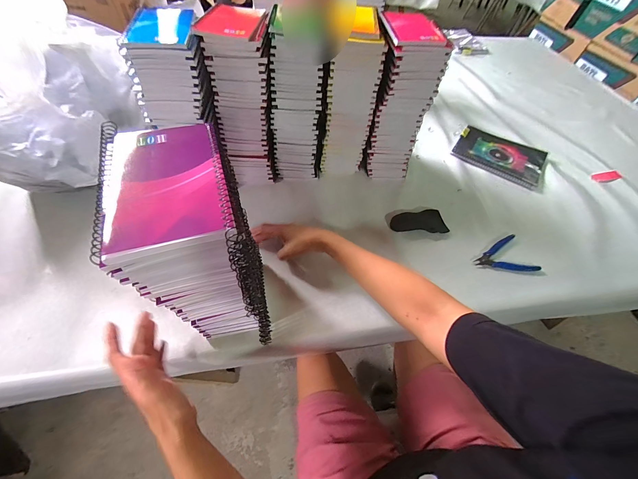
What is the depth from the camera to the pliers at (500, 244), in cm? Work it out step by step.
Edges: (476, 266), (540, 266)
Real size parallel to the image plane ≈ 12.6 cm
Apparent size = 540 - 476 = 64 px
Focal length ≈ 270 px
Depth = focal length × real size / apparent size = 270 × 12.6 / 64 = 53.2 cm
